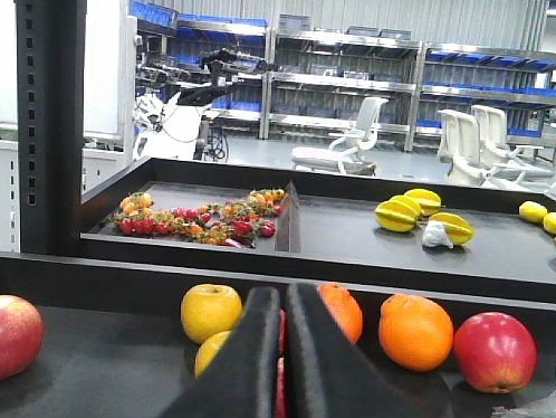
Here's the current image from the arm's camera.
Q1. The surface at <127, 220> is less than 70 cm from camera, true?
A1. nope

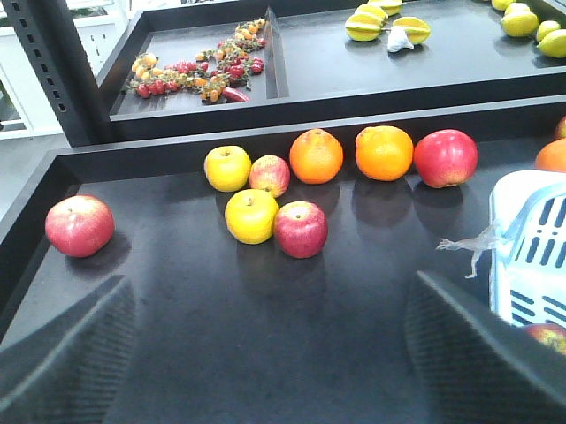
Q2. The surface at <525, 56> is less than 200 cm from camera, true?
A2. yep

